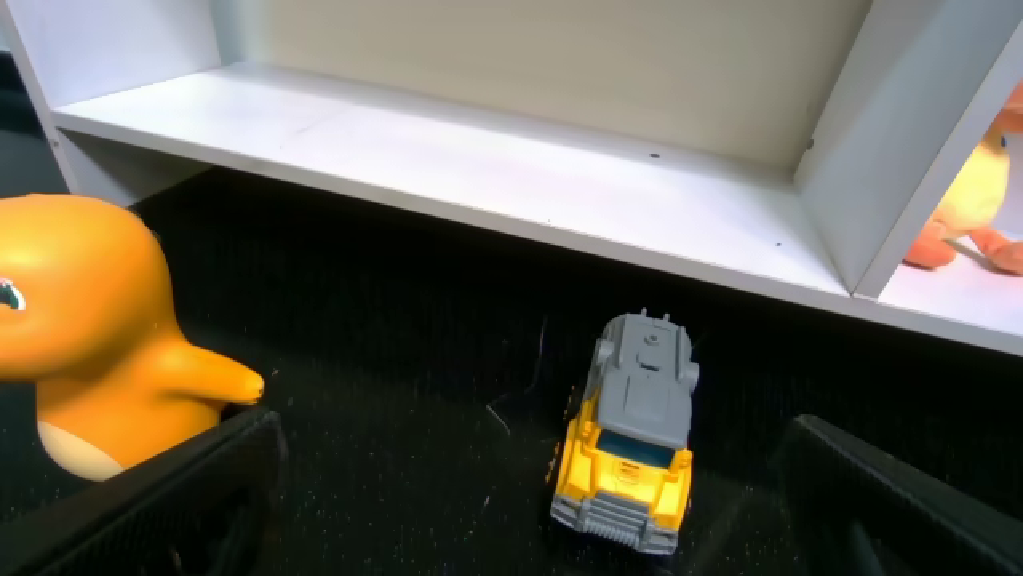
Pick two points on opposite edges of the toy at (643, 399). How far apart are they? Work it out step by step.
Physical span ≈ 11.2 cm
Endpoints: (604, 536), (667, 317)
Span in pixels = √((667 - 604)² + (536 - 317)²) = 228 px
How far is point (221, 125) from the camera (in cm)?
36.9
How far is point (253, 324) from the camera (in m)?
0.34
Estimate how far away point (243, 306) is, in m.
0.35
